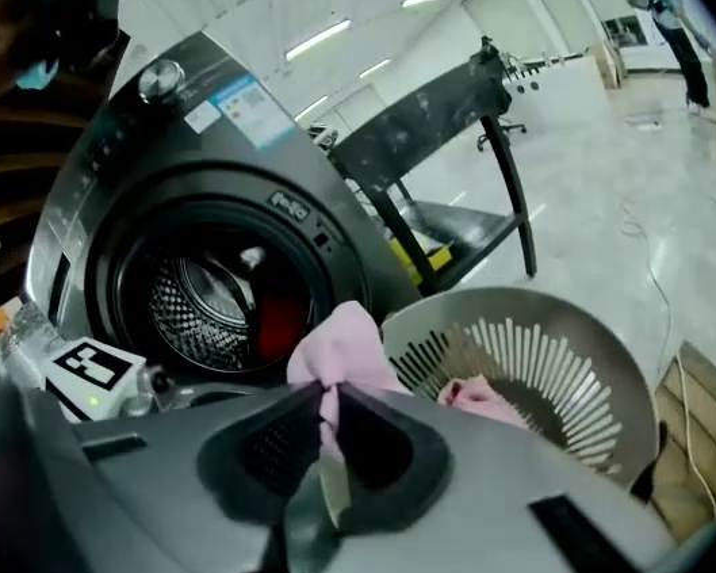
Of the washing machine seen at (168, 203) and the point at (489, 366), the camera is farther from the point at (489, 366).
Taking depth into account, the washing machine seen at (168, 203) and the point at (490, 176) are 2315 millimetres apart.
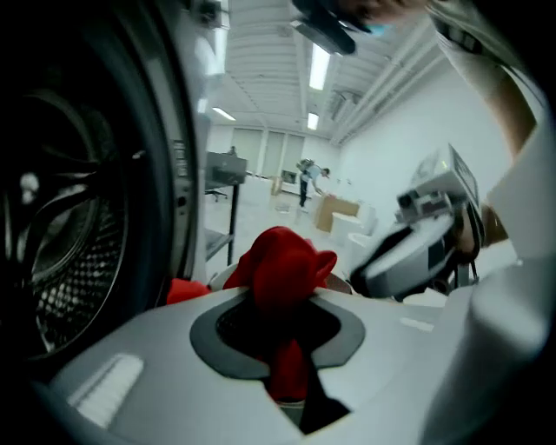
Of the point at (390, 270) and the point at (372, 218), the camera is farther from the point at (372, 218).
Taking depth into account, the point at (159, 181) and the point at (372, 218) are 2233 millimetres apart.
